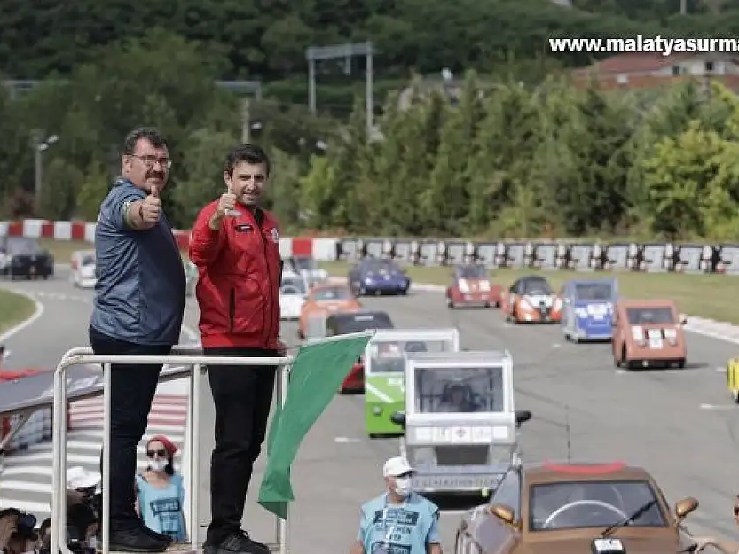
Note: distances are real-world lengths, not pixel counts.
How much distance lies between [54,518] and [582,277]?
66.1 metres

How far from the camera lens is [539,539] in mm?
14570

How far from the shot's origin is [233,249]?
7.63 m

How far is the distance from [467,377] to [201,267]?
60.3ft

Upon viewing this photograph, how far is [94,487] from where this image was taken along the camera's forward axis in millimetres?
11693

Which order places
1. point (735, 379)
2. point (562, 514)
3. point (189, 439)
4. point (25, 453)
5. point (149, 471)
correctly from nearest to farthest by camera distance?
point (189, 439), point (149, 471), point (562, 514), point (25, 453), point (735, 379)

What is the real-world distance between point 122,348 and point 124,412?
0.85 feet

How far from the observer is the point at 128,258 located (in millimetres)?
7478

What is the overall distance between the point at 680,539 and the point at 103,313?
26.0 feet

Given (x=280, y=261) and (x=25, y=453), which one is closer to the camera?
(x=280, y=261)

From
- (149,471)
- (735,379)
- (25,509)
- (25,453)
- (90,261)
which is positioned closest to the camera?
(149,471)

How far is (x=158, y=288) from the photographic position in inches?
297

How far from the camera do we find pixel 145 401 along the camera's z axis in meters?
7.59

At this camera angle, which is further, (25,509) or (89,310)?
(89,310)

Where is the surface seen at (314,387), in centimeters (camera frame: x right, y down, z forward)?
(-21, 43, 713)

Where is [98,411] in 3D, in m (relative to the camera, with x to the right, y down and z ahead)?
(-4.25, 2.12, 29.11)

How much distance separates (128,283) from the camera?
24.7 ft

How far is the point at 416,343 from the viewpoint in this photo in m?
31.9

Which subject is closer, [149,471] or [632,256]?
[149,471]

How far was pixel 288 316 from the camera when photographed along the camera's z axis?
57.4 m

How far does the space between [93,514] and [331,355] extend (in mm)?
3265

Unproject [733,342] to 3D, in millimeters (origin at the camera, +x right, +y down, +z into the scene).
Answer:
(9438, 1704, 48292)

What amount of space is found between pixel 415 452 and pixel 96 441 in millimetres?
4507
